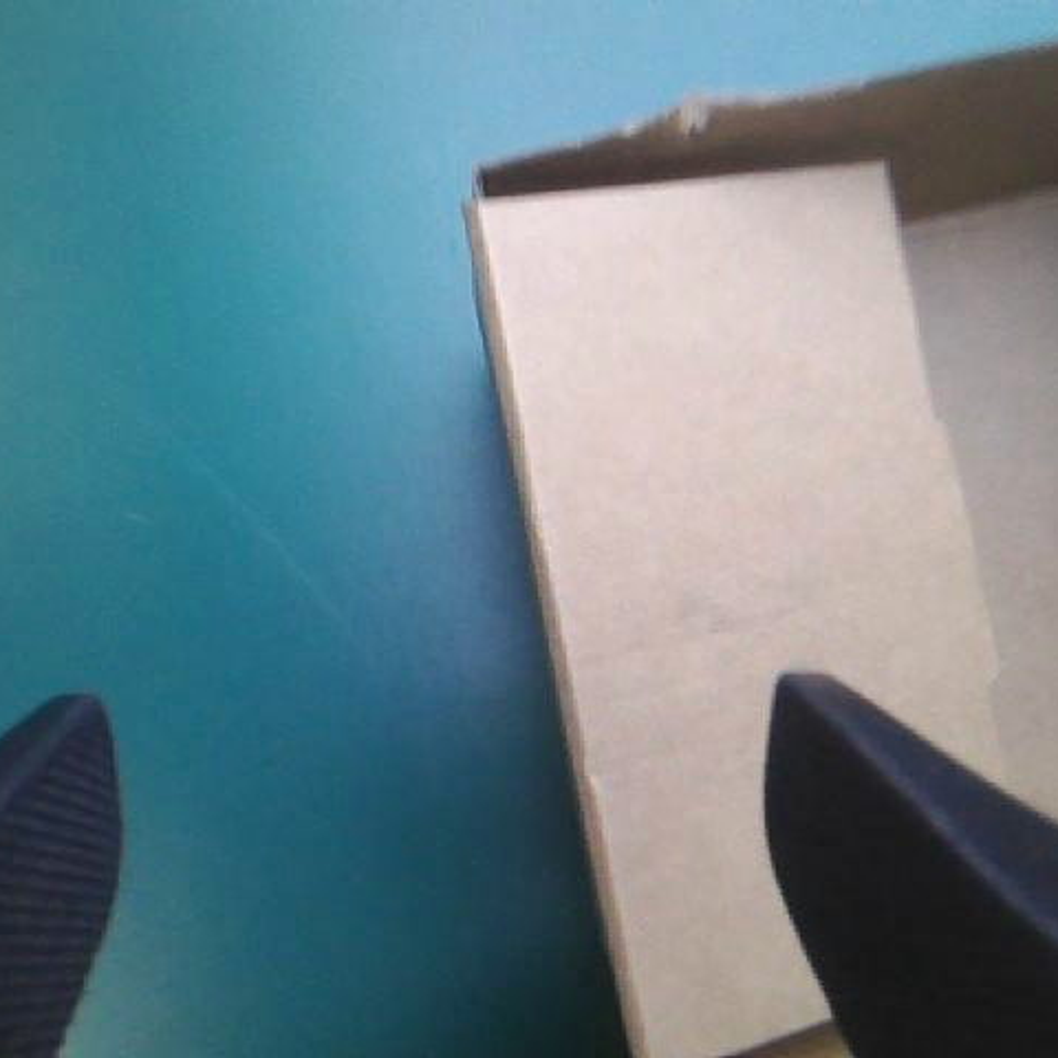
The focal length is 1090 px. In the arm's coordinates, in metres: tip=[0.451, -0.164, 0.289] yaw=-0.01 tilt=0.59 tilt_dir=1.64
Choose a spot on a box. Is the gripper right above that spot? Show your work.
Box: pixel (816, 340)
Spot straight below the gripper: (474, 736)
Offset right in the image ≈ 0.076 m
Offset up in the image ≈ 0.079 m
Image right, in the arm's axes = (cos(yaw), sin(yaw)) = (cos(-0.01), sin(-0.01)) = (1.000, -0.010)
Image up, in the arm's axes = (-sin(yaw), cos(yaw)) = (0.010, 1.000)
Move = offset right × image right + offset up × image up = 0.076 × (1.000, -0.010) + 0.079 × (0.010, 1.000) = (0.077, 0.078) m
New position = tip + move = (0.451, -0.164) + (0.077, 0.078) = (0.528, -0.086) m
Length of the move = √(0.077² + 0.078²) = 0.110 m
Lined up (within 0.02 m)? 0.110 ≥ 0.02, so no
